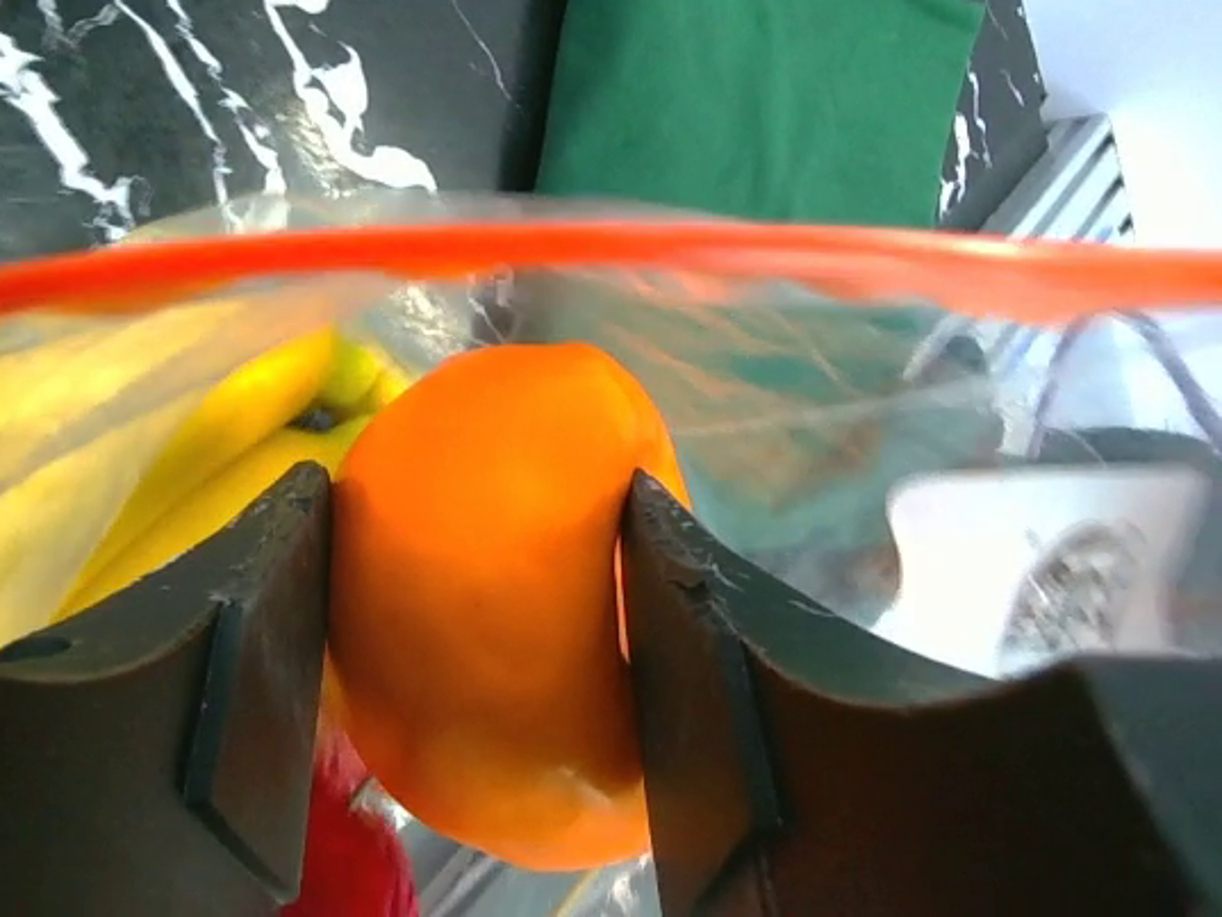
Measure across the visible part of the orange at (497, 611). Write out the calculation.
Real span: about 7.6 cm
Edges: (473, 846), (525, 346)
Span in the image = sqrt((525 - 473)^2 + (846 - 346)^2) = 503 px
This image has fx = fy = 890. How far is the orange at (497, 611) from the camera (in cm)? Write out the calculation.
Depth = focal length * real span / span in the image = 890 * 7.6 / 503 = 13.4 cm
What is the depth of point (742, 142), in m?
0.323
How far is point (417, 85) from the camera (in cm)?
27.4
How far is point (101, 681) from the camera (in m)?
0.056
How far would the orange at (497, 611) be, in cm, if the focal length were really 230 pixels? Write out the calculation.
Depth = focal length * real span / span in the image = 230 * 7.6 / 503 = 3.5 cm
